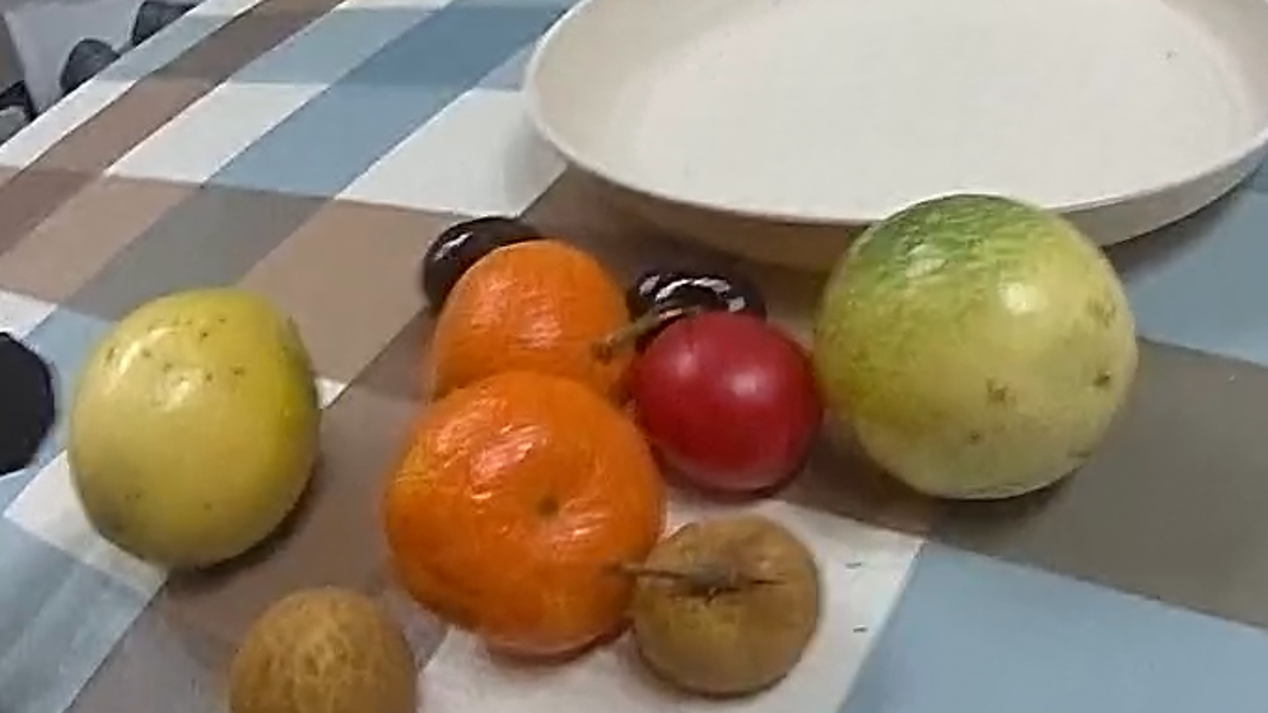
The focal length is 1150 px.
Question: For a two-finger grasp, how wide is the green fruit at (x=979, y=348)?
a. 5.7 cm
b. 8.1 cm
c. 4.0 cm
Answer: a

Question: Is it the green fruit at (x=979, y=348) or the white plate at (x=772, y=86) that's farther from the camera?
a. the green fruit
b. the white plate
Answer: b

